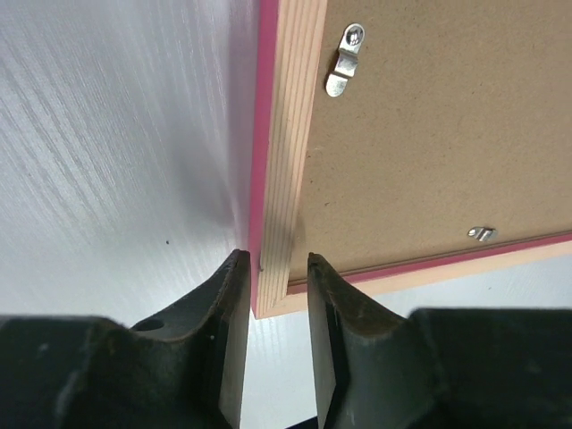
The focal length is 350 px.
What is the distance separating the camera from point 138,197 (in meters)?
0.13

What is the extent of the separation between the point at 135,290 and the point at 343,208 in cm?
9.9

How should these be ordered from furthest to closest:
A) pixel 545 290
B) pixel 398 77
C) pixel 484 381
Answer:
pixel 545 290, pixel 398 77, pixel 484 381

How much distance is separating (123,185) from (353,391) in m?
0.10

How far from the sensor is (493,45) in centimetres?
12.7

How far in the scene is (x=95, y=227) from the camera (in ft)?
0.43

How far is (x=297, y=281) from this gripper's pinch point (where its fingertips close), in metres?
0.03

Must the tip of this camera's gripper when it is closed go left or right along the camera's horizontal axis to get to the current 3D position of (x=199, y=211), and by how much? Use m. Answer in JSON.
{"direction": "left", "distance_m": 0.032}

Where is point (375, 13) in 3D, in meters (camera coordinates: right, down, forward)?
(0.028, -0.064, 0.109)

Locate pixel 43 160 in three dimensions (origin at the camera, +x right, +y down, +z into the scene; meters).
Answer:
(-0.079, -0.018, 0.113)

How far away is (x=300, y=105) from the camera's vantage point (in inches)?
4.44

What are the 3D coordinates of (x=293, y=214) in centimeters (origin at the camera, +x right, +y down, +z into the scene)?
(0.3, -0.1, 13.7)

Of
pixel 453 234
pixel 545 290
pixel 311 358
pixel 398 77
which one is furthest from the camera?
pixel 545 290

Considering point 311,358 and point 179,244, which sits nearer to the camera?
point 179,244

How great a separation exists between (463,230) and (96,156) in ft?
0.59

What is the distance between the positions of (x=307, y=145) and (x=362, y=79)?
29 millimetres

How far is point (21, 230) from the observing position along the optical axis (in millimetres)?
123

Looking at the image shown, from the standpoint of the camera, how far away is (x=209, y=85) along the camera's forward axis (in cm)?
11.6

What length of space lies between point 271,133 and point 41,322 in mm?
92

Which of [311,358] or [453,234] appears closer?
[453,234]

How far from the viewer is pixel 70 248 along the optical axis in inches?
5.27

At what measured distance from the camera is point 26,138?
10.8 centimetres

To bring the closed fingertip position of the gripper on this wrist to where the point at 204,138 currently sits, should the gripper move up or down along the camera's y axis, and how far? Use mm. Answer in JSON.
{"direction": "up", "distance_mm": 46}

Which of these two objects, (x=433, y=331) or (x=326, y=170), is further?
(x=326, y=170)

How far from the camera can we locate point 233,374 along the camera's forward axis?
0.294 ft

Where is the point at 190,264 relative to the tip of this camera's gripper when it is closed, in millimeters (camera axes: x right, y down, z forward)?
(-40, 4, 8)

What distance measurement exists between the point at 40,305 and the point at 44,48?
10.2cm
